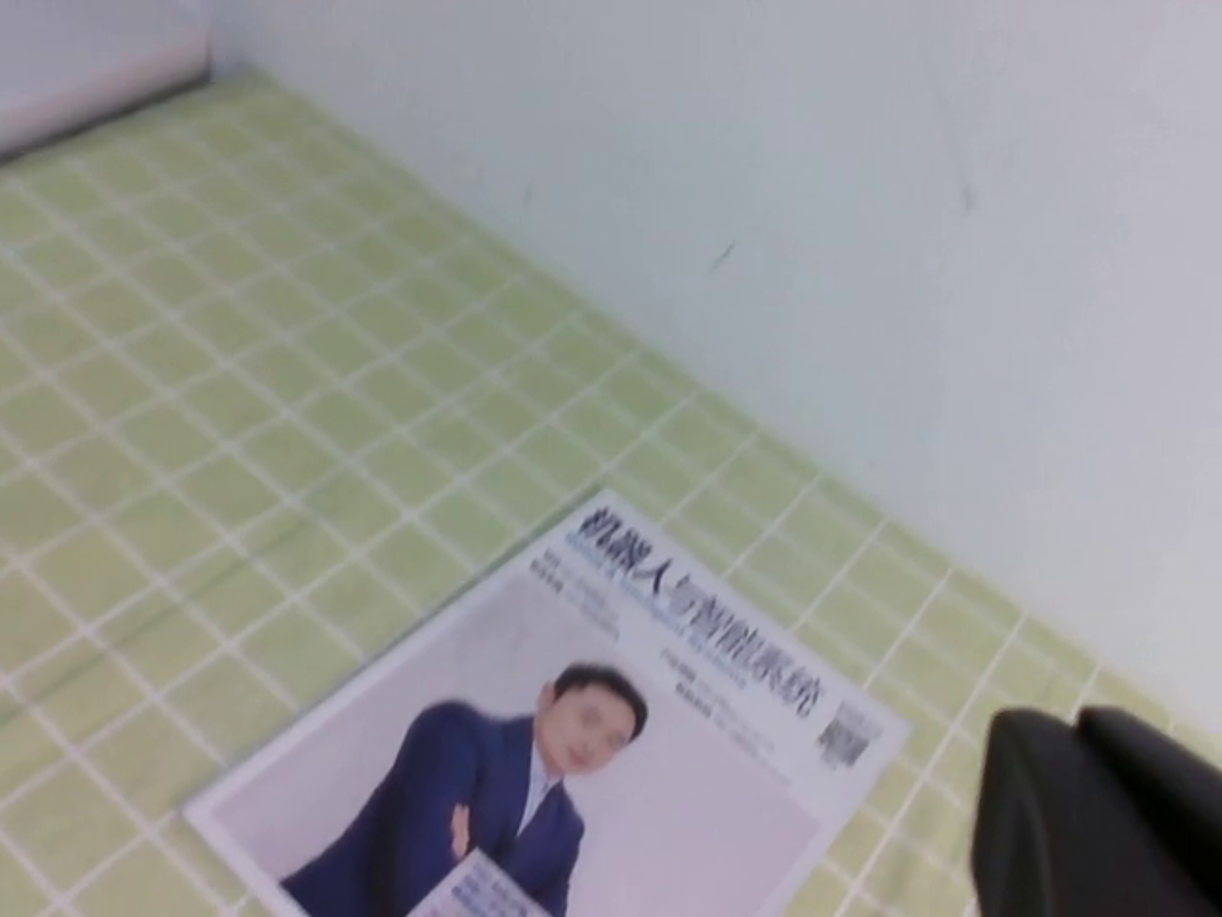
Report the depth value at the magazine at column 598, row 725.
Approximately 0.56 m
